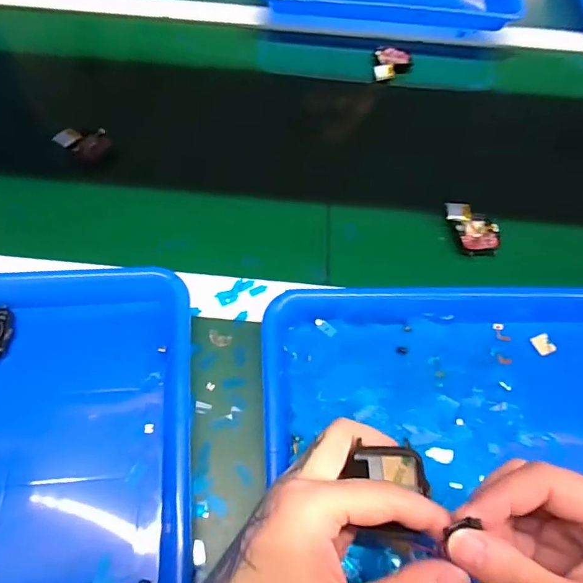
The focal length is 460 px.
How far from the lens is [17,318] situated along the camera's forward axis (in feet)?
1.139

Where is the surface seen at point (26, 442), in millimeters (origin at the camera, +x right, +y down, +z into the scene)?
(-188, 107, 310)

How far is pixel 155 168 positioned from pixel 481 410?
0.979 m

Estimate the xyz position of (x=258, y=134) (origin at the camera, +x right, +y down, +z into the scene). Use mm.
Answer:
(-84, -377, 1117)

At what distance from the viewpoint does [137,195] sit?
44.46 inches

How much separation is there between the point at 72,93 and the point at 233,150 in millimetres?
370

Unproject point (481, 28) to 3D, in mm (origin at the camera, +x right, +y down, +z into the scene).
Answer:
(236, -329, 604)

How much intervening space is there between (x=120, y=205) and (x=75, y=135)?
71.6cm

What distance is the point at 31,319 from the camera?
13.72 inches

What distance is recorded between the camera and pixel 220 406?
1.102ft

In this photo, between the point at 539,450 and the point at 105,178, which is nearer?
the point at 539,450

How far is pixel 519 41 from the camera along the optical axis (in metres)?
0.621

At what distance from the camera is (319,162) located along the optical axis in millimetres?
1167

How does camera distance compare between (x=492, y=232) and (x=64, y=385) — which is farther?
(x=492, y=232)

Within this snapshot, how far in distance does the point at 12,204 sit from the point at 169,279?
84.7 cm

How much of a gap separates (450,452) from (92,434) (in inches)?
9.91

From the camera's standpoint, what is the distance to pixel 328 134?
1.133 meters

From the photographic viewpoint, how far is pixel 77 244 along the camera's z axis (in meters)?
1.129

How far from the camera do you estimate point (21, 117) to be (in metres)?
0.908

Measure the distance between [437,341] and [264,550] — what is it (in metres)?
0.233

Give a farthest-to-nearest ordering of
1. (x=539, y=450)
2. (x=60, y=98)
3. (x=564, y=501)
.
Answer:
(x=60, y=98), (x=539, y=450), (x=564, y=501)

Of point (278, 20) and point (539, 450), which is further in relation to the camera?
point (278, 20)

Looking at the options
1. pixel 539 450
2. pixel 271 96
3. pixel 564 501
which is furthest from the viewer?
pixel 271 96
